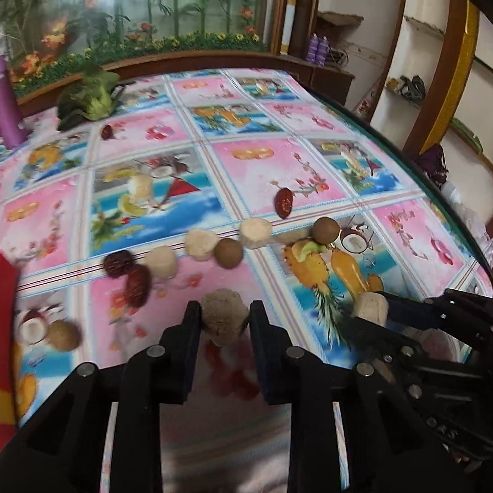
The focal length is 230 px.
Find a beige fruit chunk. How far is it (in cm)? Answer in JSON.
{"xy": [224, 322], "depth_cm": 10.9}
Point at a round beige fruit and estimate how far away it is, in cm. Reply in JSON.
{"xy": [63, 335], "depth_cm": 11.7}
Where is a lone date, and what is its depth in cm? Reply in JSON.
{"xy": [107, 131], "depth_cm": 27.3}
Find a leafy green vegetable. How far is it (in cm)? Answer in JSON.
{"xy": [90, 96], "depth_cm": 27.4}
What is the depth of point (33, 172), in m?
0.239
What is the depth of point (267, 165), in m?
0.254
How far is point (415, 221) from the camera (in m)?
0.225
